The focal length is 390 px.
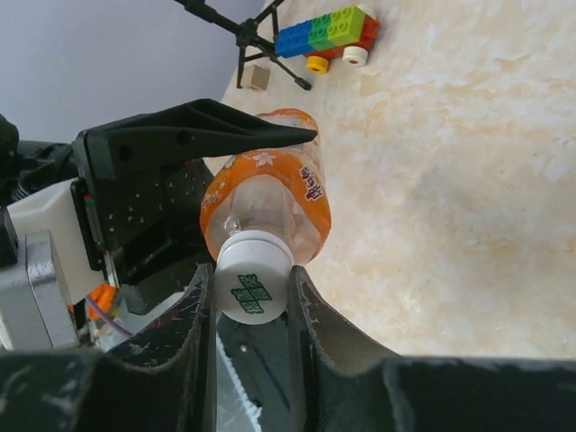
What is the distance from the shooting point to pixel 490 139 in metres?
0.330

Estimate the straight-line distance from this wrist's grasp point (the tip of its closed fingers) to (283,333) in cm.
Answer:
34.7

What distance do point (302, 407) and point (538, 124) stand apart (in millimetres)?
308

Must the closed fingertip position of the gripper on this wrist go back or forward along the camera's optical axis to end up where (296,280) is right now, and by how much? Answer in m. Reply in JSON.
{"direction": "back", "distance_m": 0.024}

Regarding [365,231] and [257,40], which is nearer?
[365,231]

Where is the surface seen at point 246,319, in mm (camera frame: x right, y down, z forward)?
(-16, 39, 145)

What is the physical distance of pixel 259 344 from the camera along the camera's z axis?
1.628 ft

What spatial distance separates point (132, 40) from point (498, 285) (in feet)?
2.115

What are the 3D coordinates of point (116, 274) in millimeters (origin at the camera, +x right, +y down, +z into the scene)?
(-91, 31, 202)

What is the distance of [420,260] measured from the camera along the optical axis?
35.7 cm

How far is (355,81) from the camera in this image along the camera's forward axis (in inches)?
18.21

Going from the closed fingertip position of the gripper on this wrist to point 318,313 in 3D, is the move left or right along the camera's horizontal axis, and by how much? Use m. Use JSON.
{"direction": "right", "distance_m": 0.019}

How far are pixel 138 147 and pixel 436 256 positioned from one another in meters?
0.271

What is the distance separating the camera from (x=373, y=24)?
0.428m

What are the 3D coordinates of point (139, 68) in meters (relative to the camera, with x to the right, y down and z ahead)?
(-0.261, -0.259, 0.671)

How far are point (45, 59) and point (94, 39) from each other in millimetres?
84

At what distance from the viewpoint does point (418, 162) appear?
0.378m

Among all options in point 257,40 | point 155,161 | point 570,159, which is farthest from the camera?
point 257,40

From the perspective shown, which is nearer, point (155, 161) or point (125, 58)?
point (155, 161)

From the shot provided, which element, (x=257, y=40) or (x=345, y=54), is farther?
(x=257, y=40)

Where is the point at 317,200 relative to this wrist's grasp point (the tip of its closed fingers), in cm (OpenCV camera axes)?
(2.6, -2.9, 4.2)

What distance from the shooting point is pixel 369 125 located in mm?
432

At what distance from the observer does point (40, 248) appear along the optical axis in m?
0.147

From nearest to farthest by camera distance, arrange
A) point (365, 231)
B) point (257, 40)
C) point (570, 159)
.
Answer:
point (570, 159)
point (365, 231)
point (257, 40)

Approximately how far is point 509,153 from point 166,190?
0.266 metres

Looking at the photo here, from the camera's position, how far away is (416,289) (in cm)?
35.5

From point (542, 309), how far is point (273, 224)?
227mm
